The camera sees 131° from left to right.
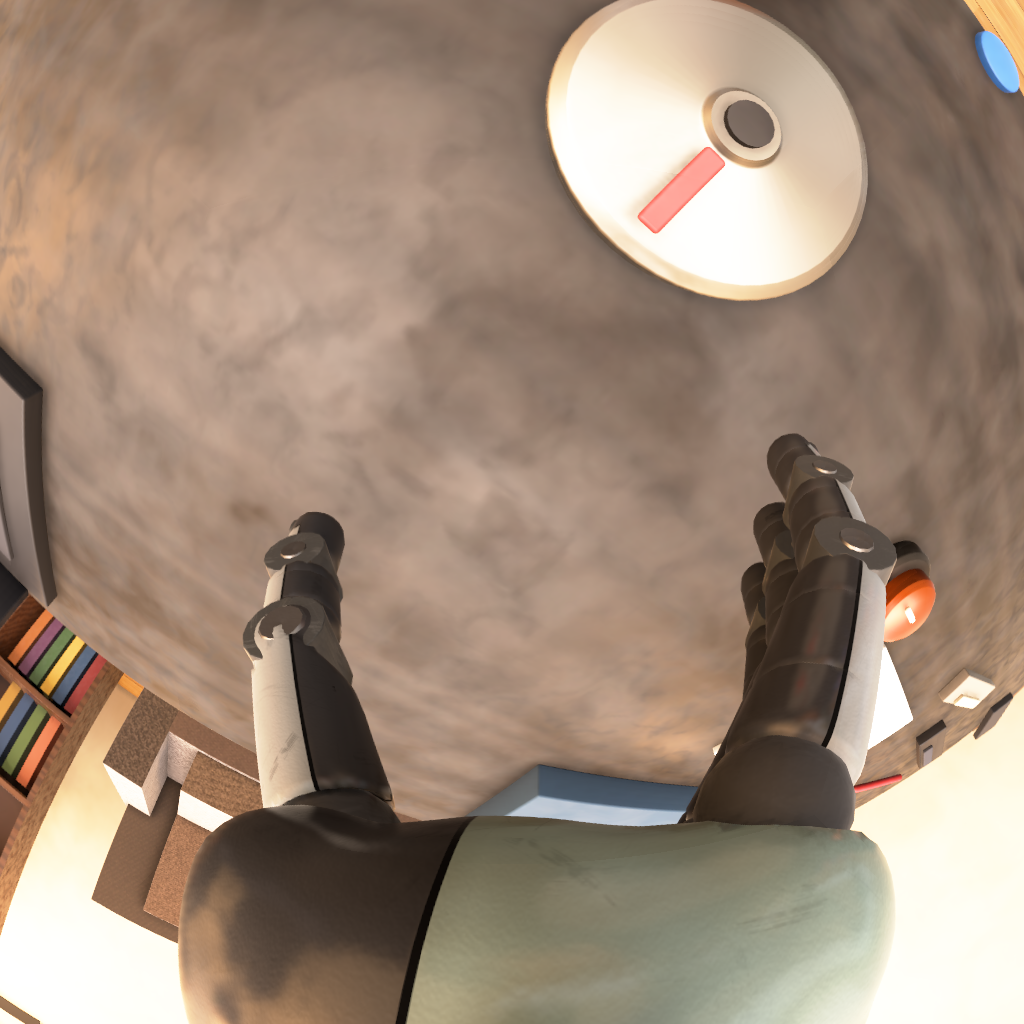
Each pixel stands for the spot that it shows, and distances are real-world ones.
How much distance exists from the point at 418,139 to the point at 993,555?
0.435 meters

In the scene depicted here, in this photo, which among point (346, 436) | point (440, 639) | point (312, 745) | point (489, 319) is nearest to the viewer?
point (312, 745)

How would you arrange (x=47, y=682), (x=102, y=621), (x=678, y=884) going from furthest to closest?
(x=47, y=682)
(x=102, y=621)
(x=678, y=884)

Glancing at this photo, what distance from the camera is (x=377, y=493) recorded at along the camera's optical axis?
18.7 cm

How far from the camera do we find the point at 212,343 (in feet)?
0.489

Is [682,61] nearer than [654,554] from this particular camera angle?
Yes

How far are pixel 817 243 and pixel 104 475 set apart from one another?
358 millimetres

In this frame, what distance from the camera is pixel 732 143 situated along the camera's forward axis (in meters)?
0.089

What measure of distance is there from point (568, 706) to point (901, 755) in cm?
55.5

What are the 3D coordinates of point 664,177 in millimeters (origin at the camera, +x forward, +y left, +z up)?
(103, -46, 100)

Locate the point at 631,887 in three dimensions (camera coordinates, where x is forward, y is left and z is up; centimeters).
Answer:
(2.4, -0.9, -2.8)

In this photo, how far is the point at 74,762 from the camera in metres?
1.337

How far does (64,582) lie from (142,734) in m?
1.033

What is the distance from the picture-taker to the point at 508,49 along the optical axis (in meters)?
0.091

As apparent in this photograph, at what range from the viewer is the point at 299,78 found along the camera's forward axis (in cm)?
9.3

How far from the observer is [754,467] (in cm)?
17.3

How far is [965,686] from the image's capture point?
0.898 ft

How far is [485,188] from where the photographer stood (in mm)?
121

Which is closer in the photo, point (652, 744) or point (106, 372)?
point (106, 372)

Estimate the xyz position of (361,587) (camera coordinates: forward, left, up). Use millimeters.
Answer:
(217, 77, -38)

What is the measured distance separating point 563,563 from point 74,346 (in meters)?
0.282

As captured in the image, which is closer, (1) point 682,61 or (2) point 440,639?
(1) point 682,61
